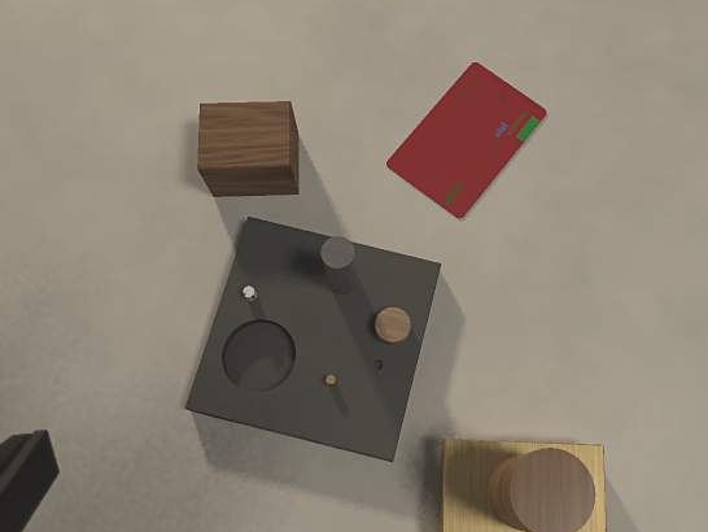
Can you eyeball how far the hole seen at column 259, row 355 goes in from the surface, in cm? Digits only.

0.8

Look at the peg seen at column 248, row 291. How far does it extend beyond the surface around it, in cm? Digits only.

0.8

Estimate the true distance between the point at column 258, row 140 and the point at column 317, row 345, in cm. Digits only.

10.9

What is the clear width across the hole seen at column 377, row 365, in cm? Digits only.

0.5

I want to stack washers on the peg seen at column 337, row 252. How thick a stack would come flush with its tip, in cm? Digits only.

4.8

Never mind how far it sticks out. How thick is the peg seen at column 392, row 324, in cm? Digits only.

1.8

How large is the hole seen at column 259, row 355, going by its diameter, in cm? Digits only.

3.7

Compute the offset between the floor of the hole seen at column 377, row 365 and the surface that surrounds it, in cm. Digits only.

0.3

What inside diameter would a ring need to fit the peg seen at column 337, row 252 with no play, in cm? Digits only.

1.5

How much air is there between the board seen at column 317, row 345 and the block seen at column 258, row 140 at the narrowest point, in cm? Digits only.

1.6

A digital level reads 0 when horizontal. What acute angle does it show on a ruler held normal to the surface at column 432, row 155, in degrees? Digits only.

90

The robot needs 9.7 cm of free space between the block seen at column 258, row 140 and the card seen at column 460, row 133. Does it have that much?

Nope

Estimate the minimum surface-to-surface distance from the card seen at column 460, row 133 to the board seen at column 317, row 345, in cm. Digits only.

3.2

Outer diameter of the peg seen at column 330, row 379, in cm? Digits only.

0.5

